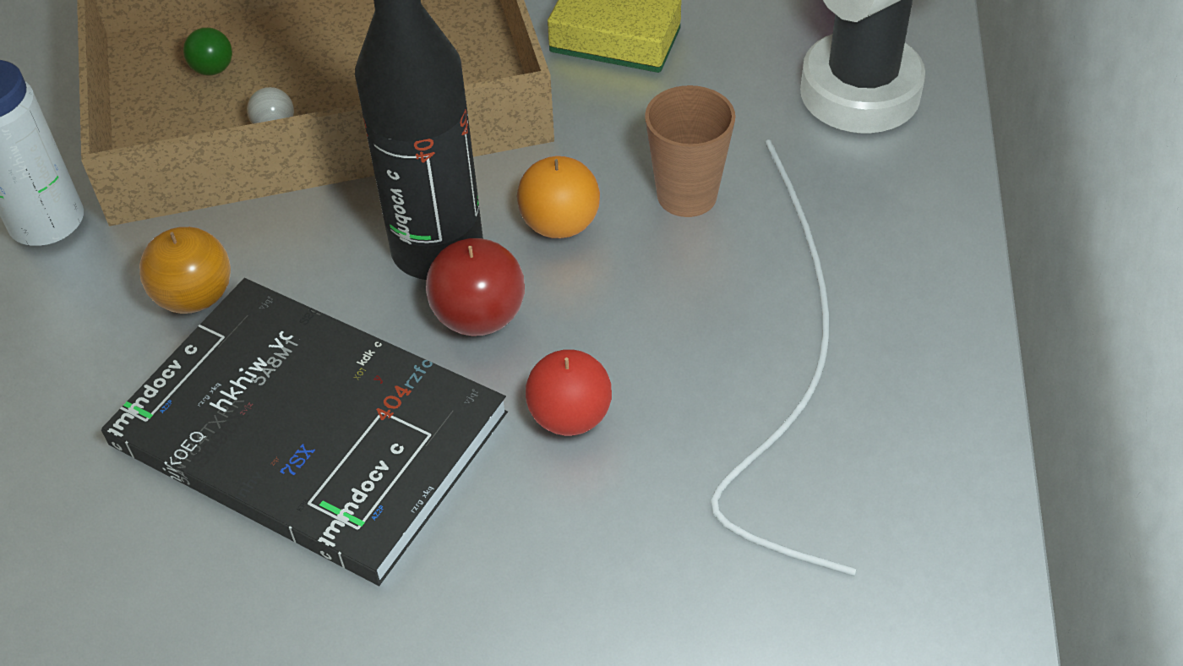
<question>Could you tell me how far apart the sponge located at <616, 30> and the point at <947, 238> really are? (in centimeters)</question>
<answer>Just about 34.9 cm.</answer>
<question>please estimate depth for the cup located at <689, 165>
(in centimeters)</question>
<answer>The cup located at <689, 165> sits about 110.0 cm away.</answer>
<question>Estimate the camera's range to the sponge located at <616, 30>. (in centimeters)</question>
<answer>About 125.3 cm.</answer>
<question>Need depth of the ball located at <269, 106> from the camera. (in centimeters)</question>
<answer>Maybe 119.9 cm.</answer>
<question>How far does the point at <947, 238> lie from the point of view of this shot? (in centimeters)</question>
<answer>The depth is 113.5 cm.</answer>
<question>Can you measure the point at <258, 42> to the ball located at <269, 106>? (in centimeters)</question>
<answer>13.8 cm</answer>
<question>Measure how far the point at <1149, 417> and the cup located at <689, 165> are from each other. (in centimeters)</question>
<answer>Roughly 38.7 cm in a straight line.</answer>
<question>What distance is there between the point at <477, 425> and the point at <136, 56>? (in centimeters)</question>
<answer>Just about 55.3 cm.</answer>
